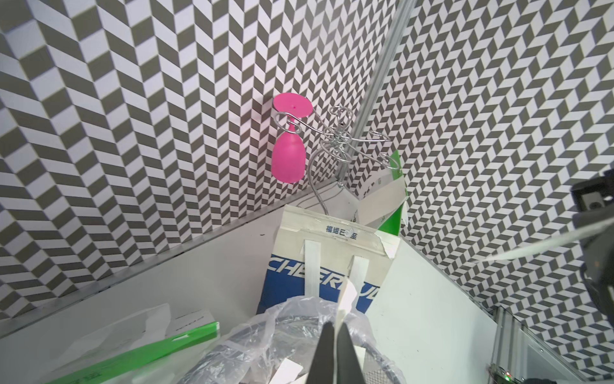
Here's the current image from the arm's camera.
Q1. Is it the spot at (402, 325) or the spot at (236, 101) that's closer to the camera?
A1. spot at (236, 101)

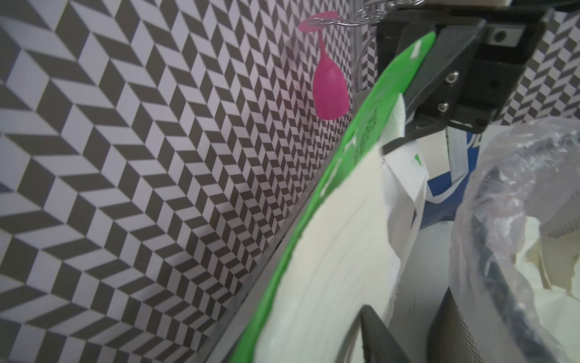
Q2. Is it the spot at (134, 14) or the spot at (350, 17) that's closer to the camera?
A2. spot at (134, 14)

